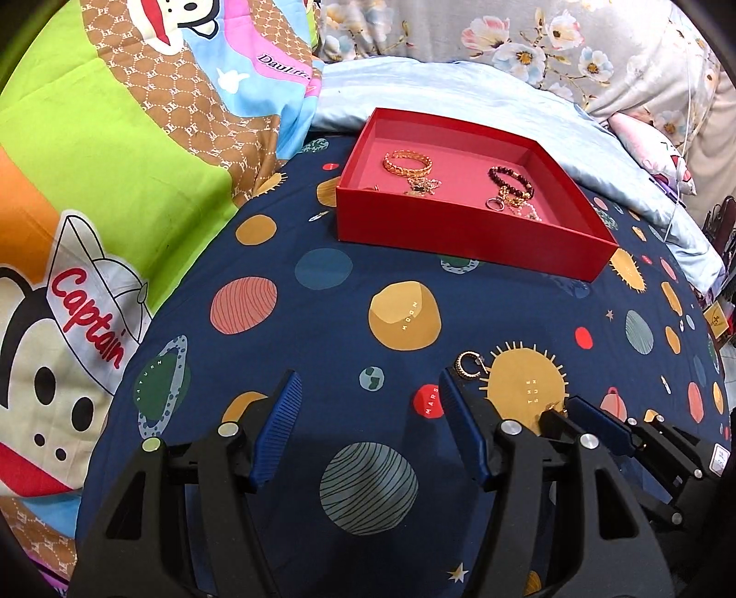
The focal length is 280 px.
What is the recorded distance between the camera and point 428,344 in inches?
6.60

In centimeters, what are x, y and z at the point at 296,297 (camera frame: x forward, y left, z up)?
(18.4, 4.7, 0.1)

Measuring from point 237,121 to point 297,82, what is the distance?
14.8 cm

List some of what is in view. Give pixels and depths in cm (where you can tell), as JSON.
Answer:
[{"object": "red box", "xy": [460, 234], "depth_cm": 19.4}, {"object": "dark bead bracelet", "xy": [505, 177]}, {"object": "pale blue blanket", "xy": [460, 87], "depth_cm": 60.7}, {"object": "gold bangle", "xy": [408, 162]}, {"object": "cartoon-print quilt", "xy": [92, 160]}]

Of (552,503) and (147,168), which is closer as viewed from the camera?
(552,503)

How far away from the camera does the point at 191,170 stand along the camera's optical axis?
0.634ft

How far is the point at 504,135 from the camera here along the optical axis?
1.052ft

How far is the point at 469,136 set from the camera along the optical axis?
334mm

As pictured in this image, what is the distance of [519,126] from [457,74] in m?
0.583

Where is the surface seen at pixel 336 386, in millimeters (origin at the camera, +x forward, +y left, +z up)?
(149, 17, -48)

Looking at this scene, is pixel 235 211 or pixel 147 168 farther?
pixel 235 211

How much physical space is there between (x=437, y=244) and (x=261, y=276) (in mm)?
132

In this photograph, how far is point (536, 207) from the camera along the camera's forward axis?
0.908ft

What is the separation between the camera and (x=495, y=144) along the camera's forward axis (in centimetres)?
33.4

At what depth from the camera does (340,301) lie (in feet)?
0.601

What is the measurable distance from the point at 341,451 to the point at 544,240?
198 mm

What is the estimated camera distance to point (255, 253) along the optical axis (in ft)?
0.684

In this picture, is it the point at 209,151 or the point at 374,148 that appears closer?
the point at 209,151
